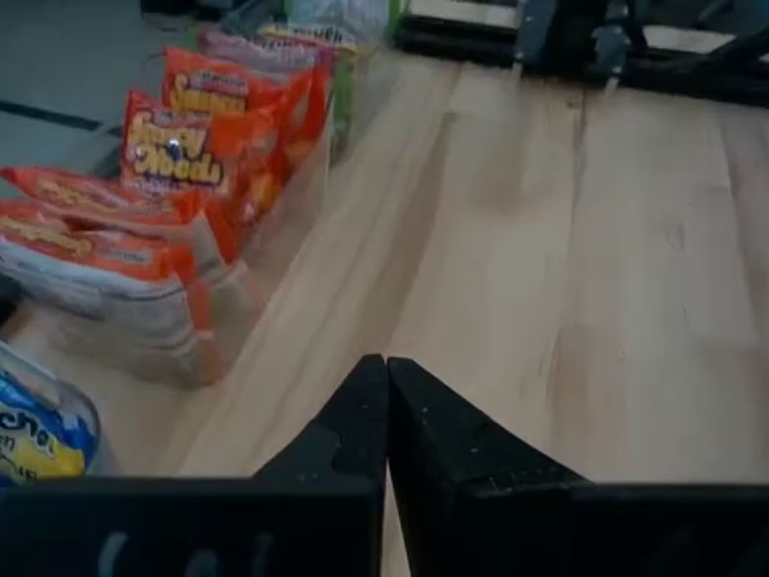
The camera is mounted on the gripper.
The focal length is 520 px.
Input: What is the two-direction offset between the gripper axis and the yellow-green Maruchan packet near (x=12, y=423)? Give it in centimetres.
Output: 15.9 cm to the left, 7.7 cm down
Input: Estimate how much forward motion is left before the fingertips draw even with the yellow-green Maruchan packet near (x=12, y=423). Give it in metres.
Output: 0.098 m
